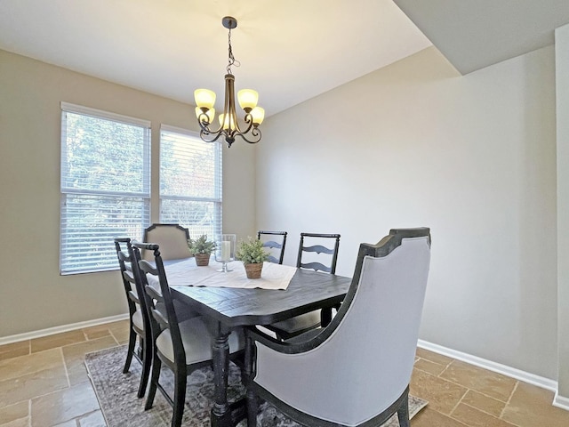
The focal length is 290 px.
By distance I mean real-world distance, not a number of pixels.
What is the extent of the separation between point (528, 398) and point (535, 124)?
1901 mm

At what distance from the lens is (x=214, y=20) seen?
2.30m

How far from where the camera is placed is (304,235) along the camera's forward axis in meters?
2.59

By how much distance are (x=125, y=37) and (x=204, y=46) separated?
67cm

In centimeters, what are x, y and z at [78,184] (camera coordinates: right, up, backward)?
(-227, 32, -315)

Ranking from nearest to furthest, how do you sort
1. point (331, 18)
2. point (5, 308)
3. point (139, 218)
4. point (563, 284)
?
point (563, 284) < point (331, 18) < point (5, 308) < point (139, 218)

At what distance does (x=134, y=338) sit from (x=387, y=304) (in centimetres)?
198

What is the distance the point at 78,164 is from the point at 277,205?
2493mm

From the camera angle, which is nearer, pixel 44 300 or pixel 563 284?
pixel 563 284

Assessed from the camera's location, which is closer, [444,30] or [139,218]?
[444,30]

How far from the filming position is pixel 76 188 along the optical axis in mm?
3131

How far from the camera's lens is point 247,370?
1.38 m

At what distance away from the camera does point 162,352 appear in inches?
63.6

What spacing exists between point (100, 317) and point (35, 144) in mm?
1969

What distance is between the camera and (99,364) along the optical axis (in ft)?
7.52

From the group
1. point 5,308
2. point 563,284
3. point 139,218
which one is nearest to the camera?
point 563,284

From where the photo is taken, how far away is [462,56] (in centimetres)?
218

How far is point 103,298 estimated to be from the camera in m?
3.29

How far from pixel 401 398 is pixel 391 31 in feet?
8.73

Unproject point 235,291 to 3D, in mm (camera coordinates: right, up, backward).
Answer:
(-281, -442, -1625)

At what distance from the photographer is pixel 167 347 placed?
156 cm

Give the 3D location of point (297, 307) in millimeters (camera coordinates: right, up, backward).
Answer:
(61, -442, -1347)
